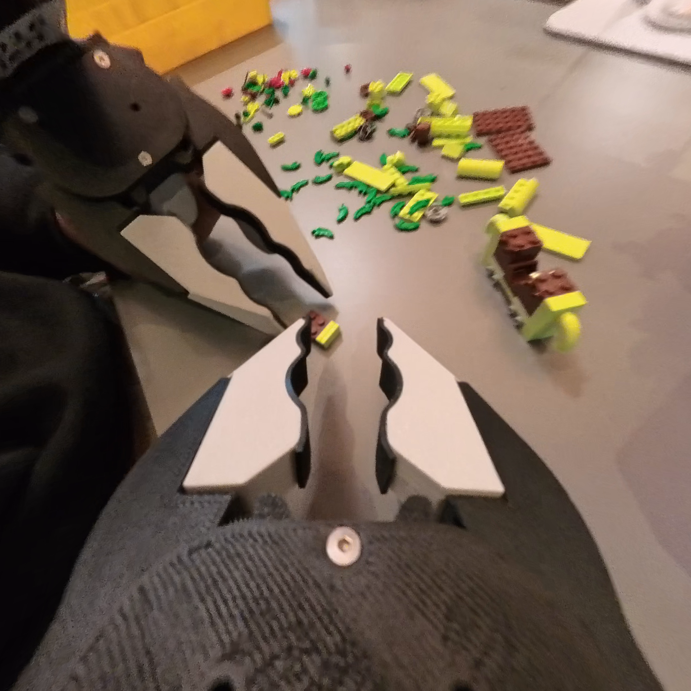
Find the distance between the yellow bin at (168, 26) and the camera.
0.389 meters
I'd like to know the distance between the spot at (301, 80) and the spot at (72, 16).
0.273 meters
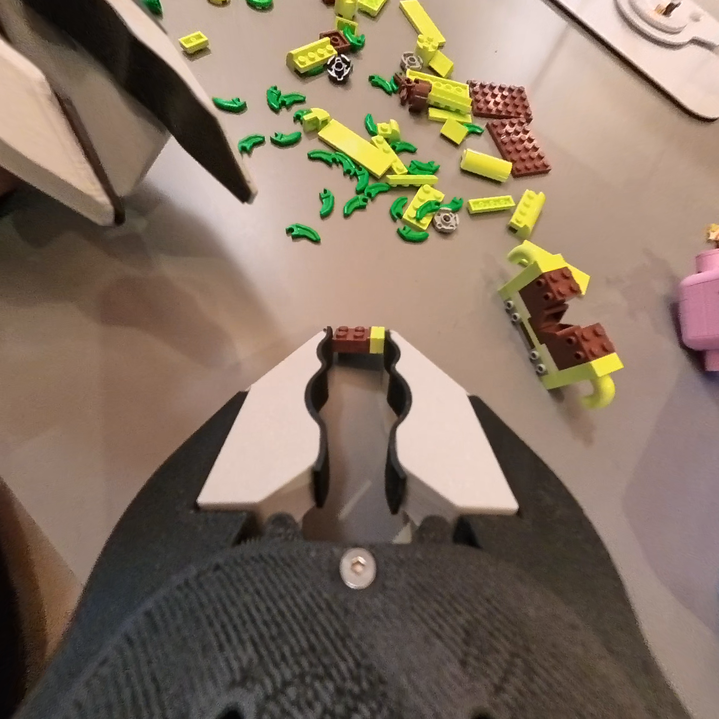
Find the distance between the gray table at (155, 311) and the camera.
0.145 meters
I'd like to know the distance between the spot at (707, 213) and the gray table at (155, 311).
0.392 meters
